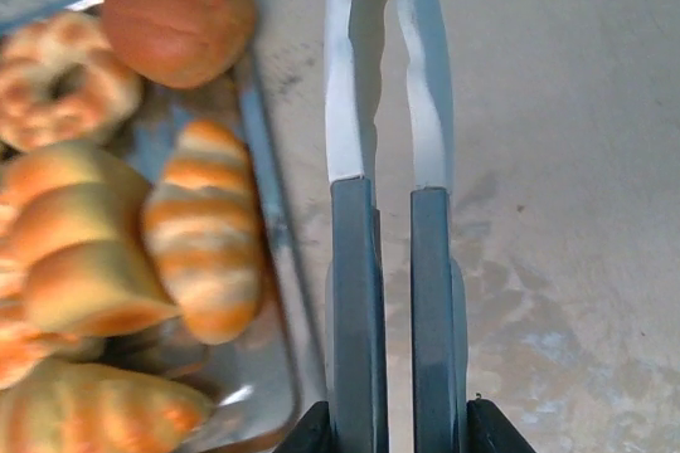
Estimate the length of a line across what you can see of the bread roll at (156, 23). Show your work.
Real size ≈ 9.0 cm
Endpoints: (102, 23), (255, 23)
Size in pixels = 255 − 102 = 153 px
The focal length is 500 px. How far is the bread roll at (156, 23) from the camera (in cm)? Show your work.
Depth = focal length × real size / size in pixels = 500 × 9.0 / 153 = 29.4 cm
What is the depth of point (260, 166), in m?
0.295
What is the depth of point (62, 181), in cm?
24.2
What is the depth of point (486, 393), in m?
0.254
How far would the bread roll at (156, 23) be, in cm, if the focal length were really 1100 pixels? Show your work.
Depth = focal length × real size / size in pixels = 1100 × 9.0 / 153 = 64.7 cm
